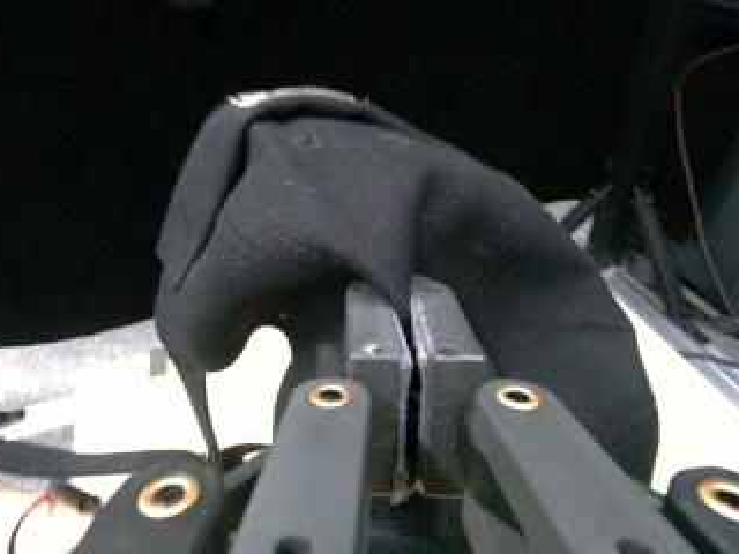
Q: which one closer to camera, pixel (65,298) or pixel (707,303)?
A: Looking at pixel (65,298) and pixel (707,303), what sits nearer the lens is pixel (65,298).
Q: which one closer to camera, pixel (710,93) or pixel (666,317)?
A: Looking at pixel (710,93) and pixel (666,317), what sits nearer the lens is pixel (710,93).
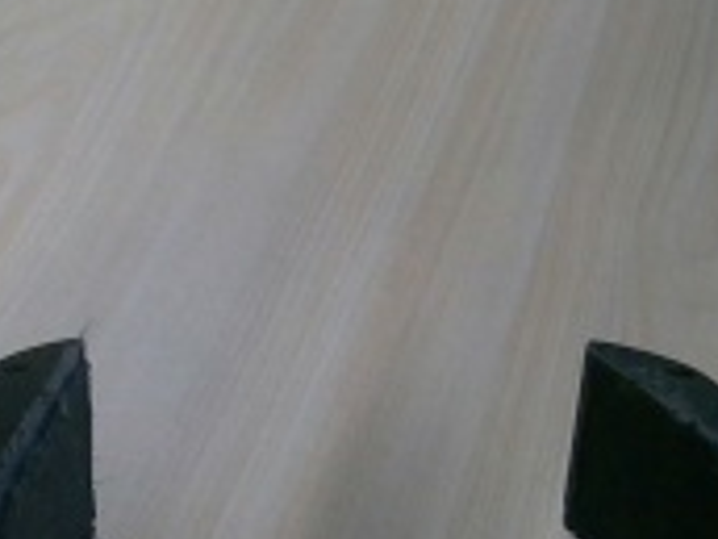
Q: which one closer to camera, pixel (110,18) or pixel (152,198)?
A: Looking at pixel (110,18) and pixel (152,198), what sits nearer the lens is pixel (152,198).
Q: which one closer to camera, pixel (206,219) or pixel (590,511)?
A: Looking at pixel (206,219) and pixel (590,511), what sits nearer the lens is pixel (590,511).
